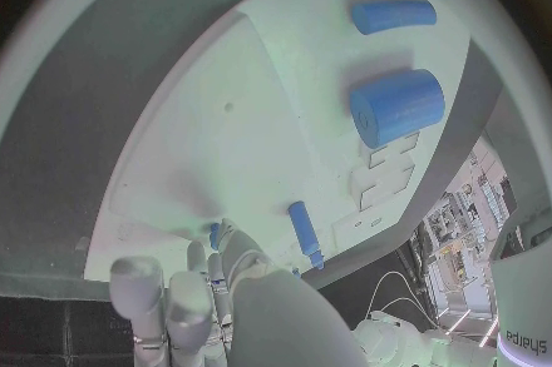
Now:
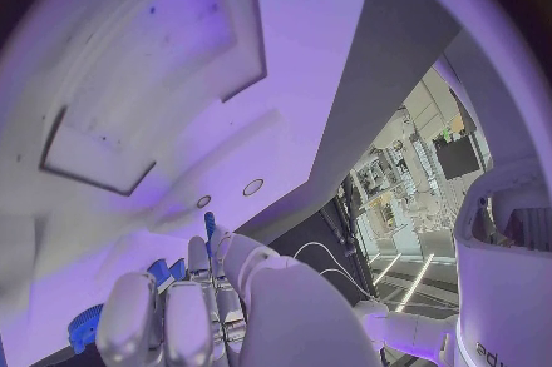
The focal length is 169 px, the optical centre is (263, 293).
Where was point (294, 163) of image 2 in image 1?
[394, 212]
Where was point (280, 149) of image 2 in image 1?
[391, 204]
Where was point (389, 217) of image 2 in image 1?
[459, 267]
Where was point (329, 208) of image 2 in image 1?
[404, 249]
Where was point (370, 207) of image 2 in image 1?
[441, 255]
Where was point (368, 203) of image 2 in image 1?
[439, 250]
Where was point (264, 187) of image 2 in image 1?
[377, 223]
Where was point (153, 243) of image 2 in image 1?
[326, 238]
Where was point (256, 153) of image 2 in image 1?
[383, 205]
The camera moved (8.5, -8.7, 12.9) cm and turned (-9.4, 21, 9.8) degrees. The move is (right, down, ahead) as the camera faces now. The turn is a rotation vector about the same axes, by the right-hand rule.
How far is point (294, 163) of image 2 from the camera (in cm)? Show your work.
In image 1: (394, 212)
Lens distortion: too large to triangulate
Estimated depth: about 16.1 cm
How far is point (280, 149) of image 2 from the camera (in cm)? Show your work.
In image 1: (391, 204)
Lens distortion: too large to triangulate
Estimated depth: about 12.2 cm
